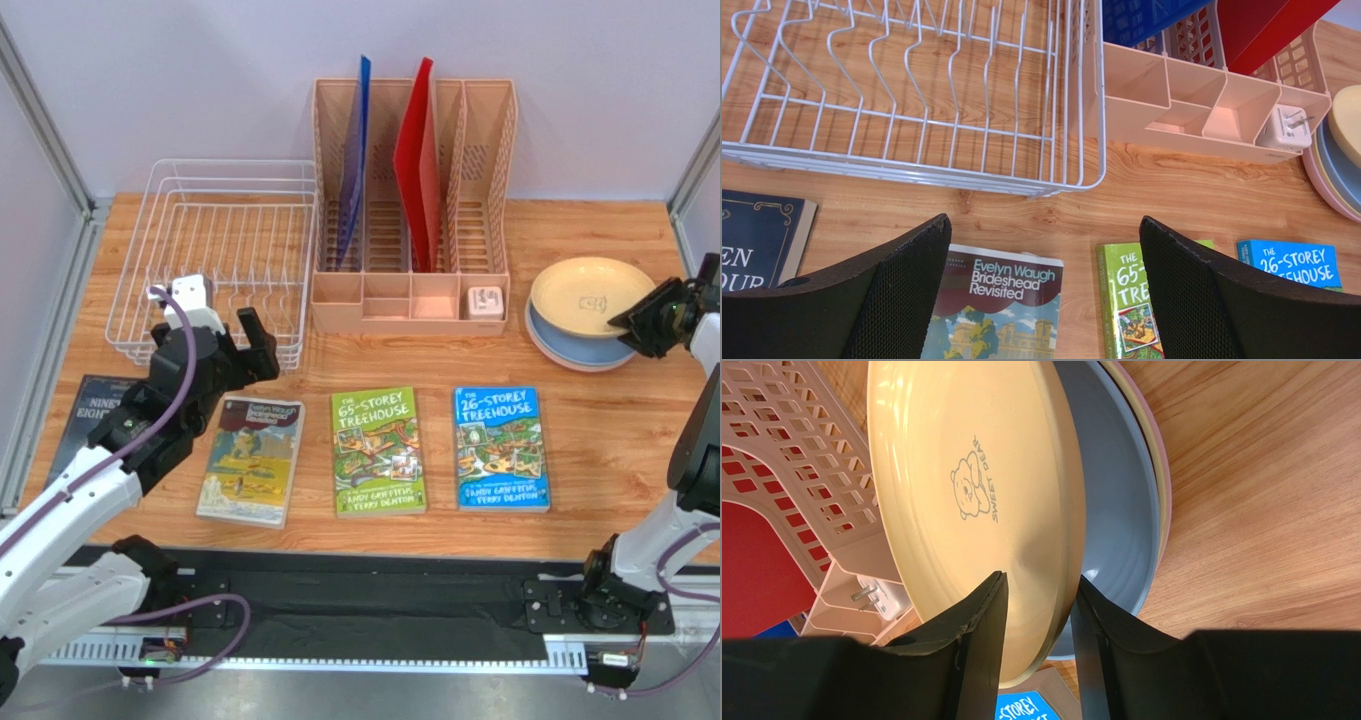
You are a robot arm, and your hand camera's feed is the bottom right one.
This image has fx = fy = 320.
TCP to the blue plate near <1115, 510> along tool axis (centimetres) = 3.7
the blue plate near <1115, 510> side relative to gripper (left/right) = right
